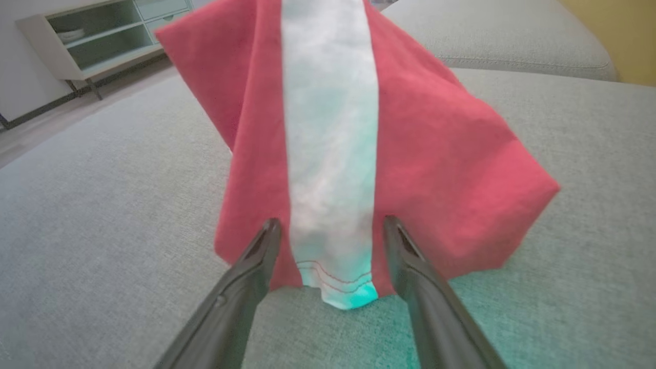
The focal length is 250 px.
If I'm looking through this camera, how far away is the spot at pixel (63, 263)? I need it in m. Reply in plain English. As far as I can tell, the spot at pixel (63, 263) is 0.167m from the camera.
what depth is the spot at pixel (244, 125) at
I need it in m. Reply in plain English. As far as I can tell, the spot at pixel (244, 125) is 0.099m from the camera.
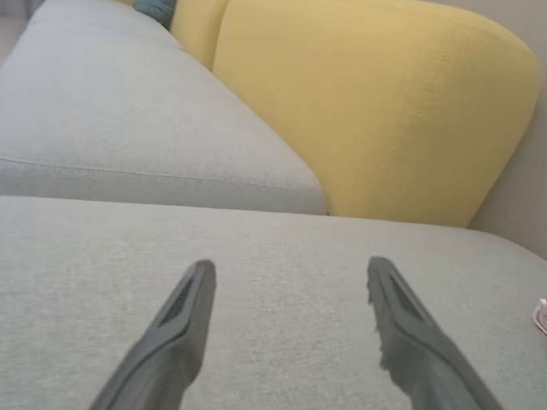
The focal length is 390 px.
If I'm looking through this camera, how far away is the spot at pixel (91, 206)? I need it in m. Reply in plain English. As far as I can tell, the spot at pixel (91, 206) is 0.369m from the camera.
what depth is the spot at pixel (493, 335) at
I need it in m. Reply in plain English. As far as I can tell, the spot at pixel (493, 335) is 0.335m from the camera.
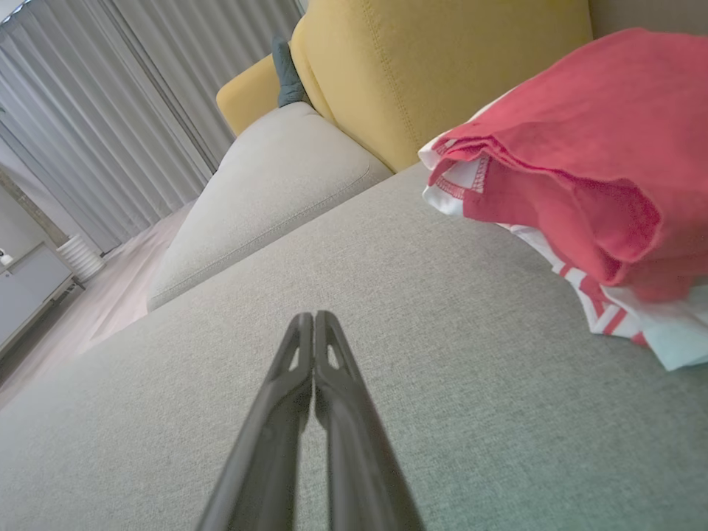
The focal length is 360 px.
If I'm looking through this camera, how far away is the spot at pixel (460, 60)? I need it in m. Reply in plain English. As far as I can tell, the spot at pixel (460, 60) is 0.533m from the camera.
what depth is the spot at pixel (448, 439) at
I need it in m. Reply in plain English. As far as I can tell, the spot at pixel (448, 439) is 0.165m from the camera.
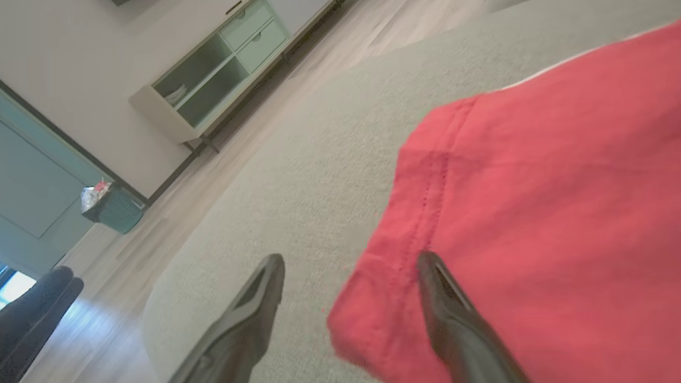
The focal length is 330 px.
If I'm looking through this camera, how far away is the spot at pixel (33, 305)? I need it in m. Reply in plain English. As far as I can tell, the spot at pixel (33, 305) is 0.176m from the camera.
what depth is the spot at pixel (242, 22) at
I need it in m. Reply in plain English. As far as I can tell, the spot at pixel (242, 22) is 2.176m from the camera.
